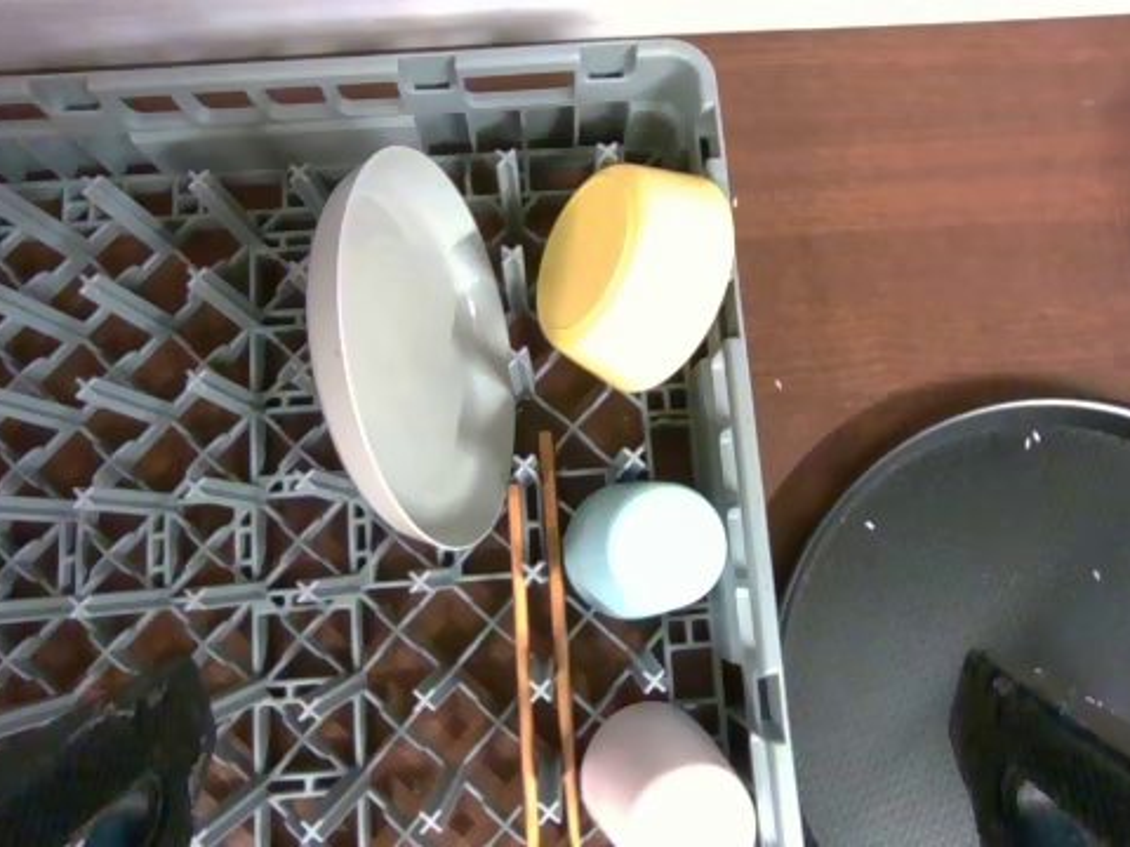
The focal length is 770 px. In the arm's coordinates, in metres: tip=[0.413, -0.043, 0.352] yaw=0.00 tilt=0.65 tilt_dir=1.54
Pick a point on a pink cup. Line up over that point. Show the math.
Pink cup: at (662, 779)
Spot straight below the gripper: (568, 602)
Gap right in the image ≈ 0.041 m
Gap up in the image ≈ -0.072 m
Image right, in the arm's axes = (cos(yaw), sin(yaw)) = (cos(0.00), sin(0.00)) = (1.000, 0.000)
Image up, in the arm's axes = (-sin(yaw), cos(yaw)) = (0.000, 1.000)
Move = gap right * image right + gap up * image up = 0.041 * (1.000, 0.000) + (-0.072) * (0.000, 1.000) = (0.041, -0.072) m
New position = tip + move = (0.413, -0.043) + (0.041, -0.072) = (0.454, -0.115) m
Length of the move = sqrt(0.041^2 + (-0.072)^2) = 0.083 m
Lined up to begin with (within 0.02 m)? 0.083 >= 0.02, so no
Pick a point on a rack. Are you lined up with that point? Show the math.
Rack: at (114, 471)
Spot straight below the gripper: (568, 602)
Gap right in the image ≈ -0.266 m
Gap up in the image ≈ 0.072 m
Image right, in the arm's axes = (cos(yaw), sin(yaw)) = (cos(0.00), sin(0.00)) = (1.000, 0.000)
Image up, in the arm's axes = (-sin(yaw), cos(yaw)) = (0.000, 1.000)
Move = gap right * image right + gap up * image up = -0.266 * (1.000, 0.000) + 0.072 * (0.000, 1.000) = (-0.266, 0.072) m
New position = tip + move = (0.413, -0.043) + (-0.266, 0.072) = (0.147, 0.029) m
Length of the move = sqrt((-0.266)^2 + 0.072^2) = 0.276 m
Lined up (within 0.02 m)? 0.276 >= 0.02, so no
